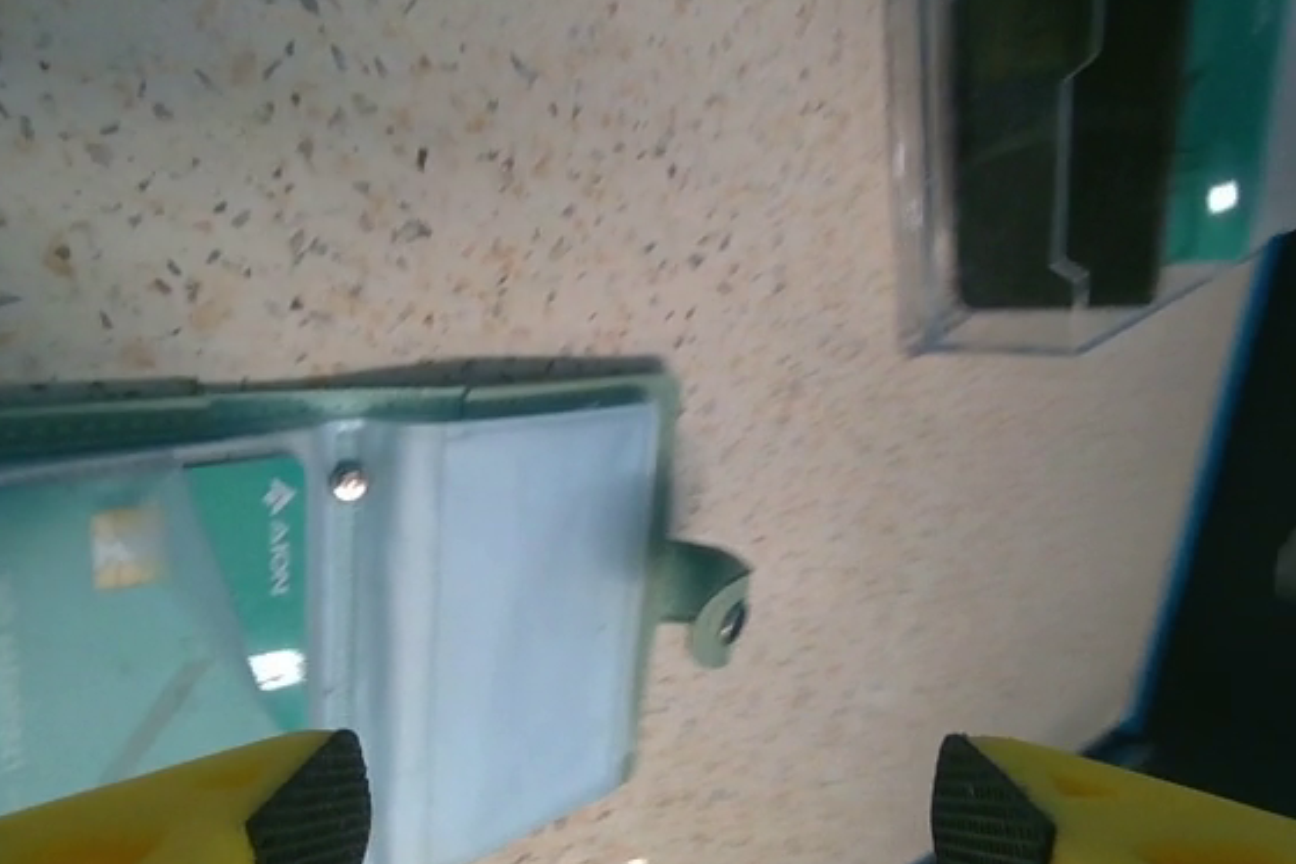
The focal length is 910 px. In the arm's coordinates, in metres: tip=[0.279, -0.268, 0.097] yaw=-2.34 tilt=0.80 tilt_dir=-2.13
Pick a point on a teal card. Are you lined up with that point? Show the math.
Teal card: pixel (82, 614)
Spot straight below the gripper: (317, 556)
Gap right in the image ~ -0.034 m
Gap up in the image ~ 0.002 m
Image right, in the arm's axes = (cos(yaw), sin(yaw)) = (cos(-2.34), sin(-2.34)) = (-0.696, -0.718)
Image up, in the arm's axes = (-sin(yaw), cos(yaw)) = (0.718, -0.696)
Move = gap right * image right + gap up * image up = -0.034 * (-0.696, -0.718) + 0.002 * (0.718, -0.696) = (0.025, 0.023) m
New position = tip + move = (0.279, -0.268) + (0.025, 0.023) = (0.304, -0.245) m
Distance to move = sqrt(0.025**2 + 0.023**2) = 0.034 m
Lined up (within 0.02 m)? 0.034 >= 0.02, so no
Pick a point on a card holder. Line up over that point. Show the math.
Card holder: pixel (474, 591)
Spot straight below the gripper: (317, 556)
Gap right in the image ~ 0.029 m
Gap up in the image ~ -0.017 m
Image right, in the arm's axes = (cos(yaw), sin(yaw)) = (cos(-2.34), sin(-2.34)) = (-0.696, -0.718)
Image up, in the arm's axes = (-sin(yaw), cos(yaw)) = (0.718, -0.696)
Move = gap right * image right + gap up * image up = 0.029 * (-0.696, -0.718) + (-0.017) * (0.718, -0.696) = (-0.032, -0.009) m
New position = tip + move = (0.279, -0.268) + (-0.032, -0.009) = (0.247, -0.277) m
Distance to move = sqrt((-0.032)**2 + (-0.009)**2) = 0.033 m
Lined up to begin with (within 0.02 m)? 0.033 >= 0.02, so no
